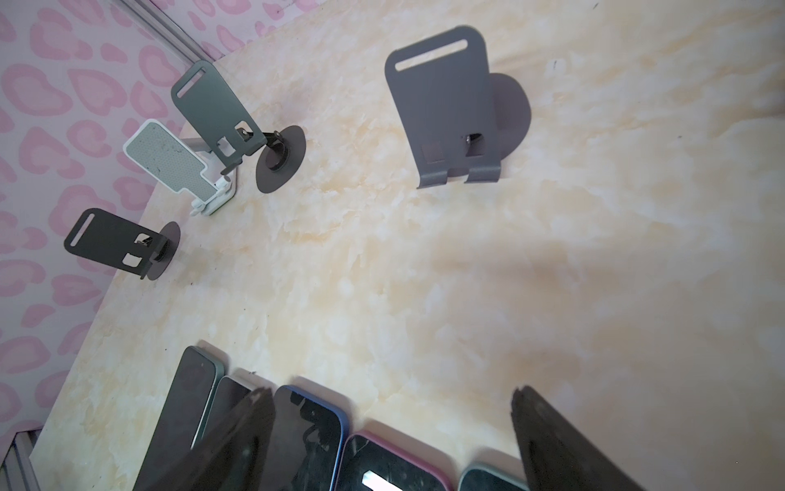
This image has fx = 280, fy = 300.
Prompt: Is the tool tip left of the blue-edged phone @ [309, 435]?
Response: no

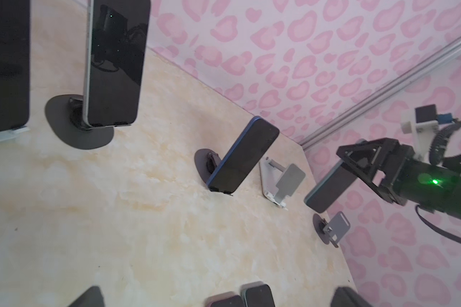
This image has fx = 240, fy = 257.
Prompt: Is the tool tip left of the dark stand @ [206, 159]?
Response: no

